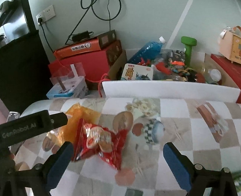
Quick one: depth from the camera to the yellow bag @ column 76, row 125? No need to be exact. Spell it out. one hundred eighty-seven millimetres
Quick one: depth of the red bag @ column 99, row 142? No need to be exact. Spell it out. one hundred forty-four millimetres
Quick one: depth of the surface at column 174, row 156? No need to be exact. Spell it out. seventy-eight millimetres
